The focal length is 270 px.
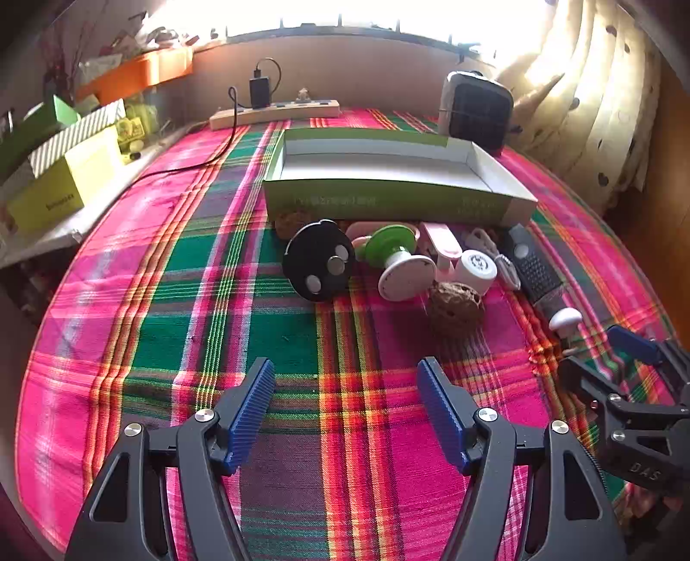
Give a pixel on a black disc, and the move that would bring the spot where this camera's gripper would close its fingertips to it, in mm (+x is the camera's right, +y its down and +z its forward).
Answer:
[318,266], offset (-14, -50, 12)

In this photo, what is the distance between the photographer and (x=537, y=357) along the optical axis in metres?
0.132

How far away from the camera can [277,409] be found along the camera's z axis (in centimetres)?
11.3

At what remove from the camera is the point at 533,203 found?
0.627 feet

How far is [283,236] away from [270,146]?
0.224 m

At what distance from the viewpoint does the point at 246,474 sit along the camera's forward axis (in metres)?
0.091

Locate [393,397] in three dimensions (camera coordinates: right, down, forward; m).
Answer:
(0.023, 0.049, 0.119)

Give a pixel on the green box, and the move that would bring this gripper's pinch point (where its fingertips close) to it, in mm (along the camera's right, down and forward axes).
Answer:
(388, 201), offset (33, -104, 59)

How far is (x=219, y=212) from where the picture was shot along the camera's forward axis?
20.9 cm

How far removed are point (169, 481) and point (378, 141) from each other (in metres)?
0.359

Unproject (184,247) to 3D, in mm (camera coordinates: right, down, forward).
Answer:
(-126, -37, 180)

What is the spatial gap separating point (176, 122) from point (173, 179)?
38.3cm

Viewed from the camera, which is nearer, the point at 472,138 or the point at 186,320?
the point at 186,320

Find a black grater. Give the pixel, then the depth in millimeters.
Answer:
(533, 270), 155 millimeters

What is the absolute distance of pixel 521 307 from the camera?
0.515 feet

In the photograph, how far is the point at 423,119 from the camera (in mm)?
494

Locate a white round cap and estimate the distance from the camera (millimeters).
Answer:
(477, 270), 150 millimeters

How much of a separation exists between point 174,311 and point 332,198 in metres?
0.133

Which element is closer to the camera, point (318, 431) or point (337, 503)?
point (337, 503)

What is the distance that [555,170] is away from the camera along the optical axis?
1.863 ft

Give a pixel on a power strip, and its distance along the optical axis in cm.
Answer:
(276, 113), 40.9 cm

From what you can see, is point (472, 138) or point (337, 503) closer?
point (337, 503)

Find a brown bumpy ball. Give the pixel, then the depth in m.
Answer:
[455, 309], 0.125 m
